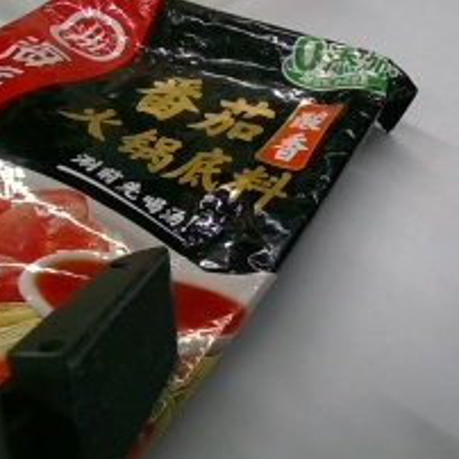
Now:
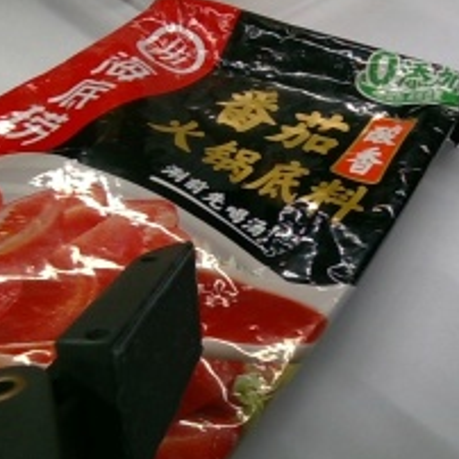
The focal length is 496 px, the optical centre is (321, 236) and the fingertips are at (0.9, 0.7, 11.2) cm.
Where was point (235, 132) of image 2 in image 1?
[155, 121]
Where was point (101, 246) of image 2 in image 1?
out of view
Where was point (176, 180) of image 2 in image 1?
[87, 169]
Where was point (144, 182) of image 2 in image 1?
[51, 173]
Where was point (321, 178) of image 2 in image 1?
[245, 165]
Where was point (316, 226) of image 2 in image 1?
[238, 213]
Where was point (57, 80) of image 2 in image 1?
out of view
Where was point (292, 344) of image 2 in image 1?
[208, 336]
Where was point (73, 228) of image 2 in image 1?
out of view
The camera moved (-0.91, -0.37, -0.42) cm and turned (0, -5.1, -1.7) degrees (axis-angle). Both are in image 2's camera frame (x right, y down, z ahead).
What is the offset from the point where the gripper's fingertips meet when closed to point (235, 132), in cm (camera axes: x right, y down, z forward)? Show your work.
In image 1: (155, 121)
Lens distortion: small
Corrected for the turn = (155, 121) rotated by (0, 5.1, 1.7) degrees = (206, 120)
Disparity in x = 206 - 235 = -29 px
Pixels from centre = 206 - 321 = -115 px
Depth = (focal length · move right - pixels from centre · move ahead) / disparity = (496 · (-0.91) - (-115) · (-0.42)) / (-29) = (-451.36 - 48.3) / (-29) = -499.66 / (-29) = 17.2 cm
Right of the camera = (x - centre x) · depth / focal length = (235 - 321) · 17.2 / 496 = -3.0 cm
Down from the camera = (y - centre y) · depth / focal length = (132 - 236) · 17.2 / 496 = -3.6 cm
Offset = (right, down, depth) - fingertips = (-3.0, -3.6, 17.2) - (0.9, 0.7, 11.2) = (-3.9, -4.3, 6.0) cm
Between the fingers? no
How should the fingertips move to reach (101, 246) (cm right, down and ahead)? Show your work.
In image 1: out of view, so can't triangulate
Depth by eye ≈ 12.4 cm
Right of the camera = (x - centre x) · depth / focal length = (101 - 321) · 12.4 / 496 = -5.5 cm
Down from the camera = (y - centre y) · depth / focal length = (246 - 236) · 12.4 / 496 = 0.2 cm
Offset = (right, down, depth) - fingertips = (-5.5, 0.2, 12.4) - (0.9, 0.7, 11.2) = (-6.4, -0.5, 1.2) cm
Between the fingers? no
